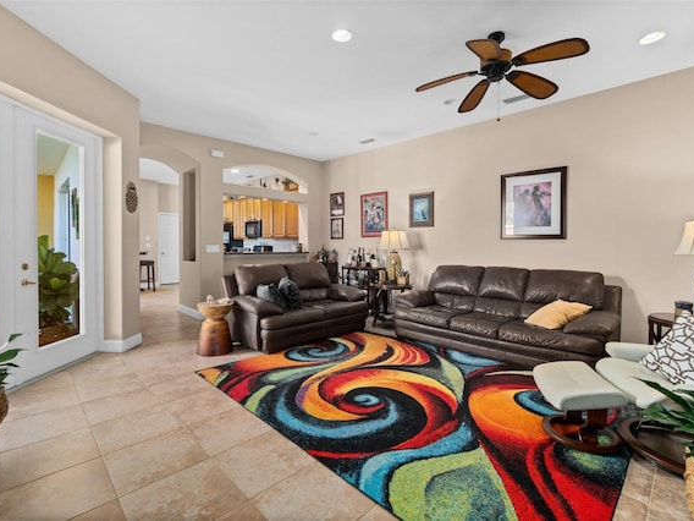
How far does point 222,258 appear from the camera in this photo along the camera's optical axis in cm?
576

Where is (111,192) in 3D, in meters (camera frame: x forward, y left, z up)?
(3.88, 2.52, 0.73)

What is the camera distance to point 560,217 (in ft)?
13.3

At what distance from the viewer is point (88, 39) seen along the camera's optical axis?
2.95 m

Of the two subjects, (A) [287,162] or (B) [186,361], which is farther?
(A) [287,162]

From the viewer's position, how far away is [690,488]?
1475mm

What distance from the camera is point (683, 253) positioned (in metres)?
2.85

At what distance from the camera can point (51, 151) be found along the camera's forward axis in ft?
11.0

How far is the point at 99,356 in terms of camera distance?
149 inches

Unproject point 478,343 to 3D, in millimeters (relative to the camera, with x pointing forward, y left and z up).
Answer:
(3663, -1385, -867)

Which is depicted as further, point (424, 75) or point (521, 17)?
point (424, 75)

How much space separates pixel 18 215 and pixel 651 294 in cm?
582

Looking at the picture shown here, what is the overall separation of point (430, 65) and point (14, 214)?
12.3 ft

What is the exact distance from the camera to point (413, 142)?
5496 millimetres

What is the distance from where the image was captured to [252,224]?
7976 mm

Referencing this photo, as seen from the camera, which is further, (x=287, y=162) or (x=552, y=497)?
(x=287, y=162)

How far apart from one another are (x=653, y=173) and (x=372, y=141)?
3.59 metres

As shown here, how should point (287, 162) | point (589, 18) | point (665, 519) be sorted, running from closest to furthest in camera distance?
point (665, 519)
point (589, 18)
point (287, 162)

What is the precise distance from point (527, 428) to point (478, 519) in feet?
3.08

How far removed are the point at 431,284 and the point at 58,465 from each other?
4.02 m

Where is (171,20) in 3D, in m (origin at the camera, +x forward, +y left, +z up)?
(2.63, 1.28, 1.76)

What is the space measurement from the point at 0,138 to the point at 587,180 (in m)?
5.46

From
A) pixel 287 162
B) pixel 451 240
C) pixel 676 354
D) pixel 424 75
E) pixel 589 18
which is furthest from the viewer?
pixel 287 162
